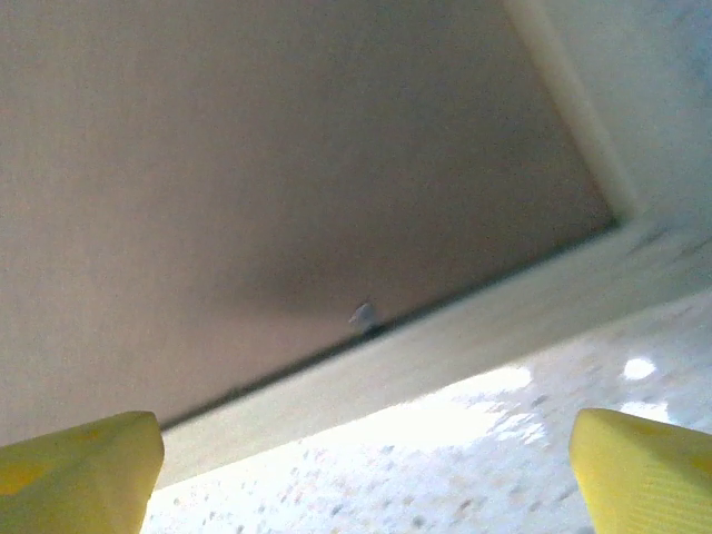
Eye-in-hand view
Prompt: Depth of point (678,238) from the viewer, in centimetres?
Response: 10 cm

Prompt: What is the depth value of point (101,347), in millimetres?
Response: 163 mm

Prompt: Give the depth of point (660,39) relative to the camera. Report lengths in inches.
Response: 4 in

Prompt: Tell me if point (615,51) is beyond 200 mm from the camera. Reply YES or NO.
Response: NO

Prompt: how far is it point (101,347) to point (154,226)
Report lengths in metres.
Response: 0.06 m

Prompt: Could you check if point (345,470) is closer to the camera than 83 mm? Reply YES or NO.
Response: NO

